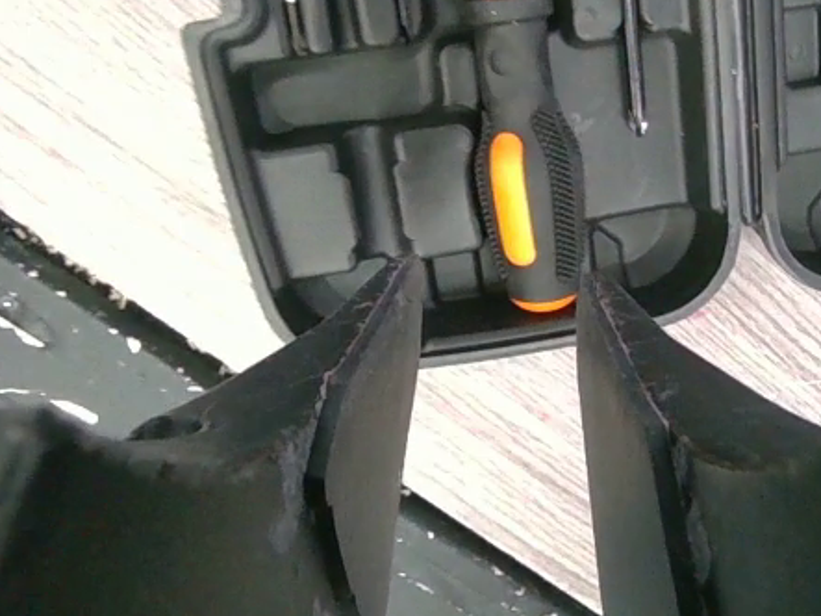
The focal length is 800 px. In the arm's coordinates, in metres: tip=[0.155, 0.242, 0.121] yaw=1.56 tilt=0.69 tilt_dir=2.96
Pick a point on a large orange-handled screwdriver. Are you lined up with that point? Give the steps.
Large orange-handled screwdriver: at (527, 158)
Spot straight below the gripper: (461, 193)
Error right in the picture ≈ 0.019 m
Error up in the picture ≈ 0.010 m
Picture right, in the arm's axes = (cos(yaw), sin(yaw)) = (cos(1.56), sin(1.56)) = (0.011, 1.000)
Picture up, in the arm's axes = (-sin(yaw), cos(yaw)) = (-1.000, 0.011)
Move = error right × picture right + error up × picture up = 0.019 × (0.011, 1.000) + 0.010 × (-1.000, 0.011) = (-0.010, 0.019) m
Goal = tip + move = (0.155, 0.242) + (-0.010, 0.019) = (0.145, 0.261) m
Length of the move = √((-0.010)² + 0.019²) = 0.021 m
Lined up (within 0.02 m)? 0.021 ≥ 0.02, so no
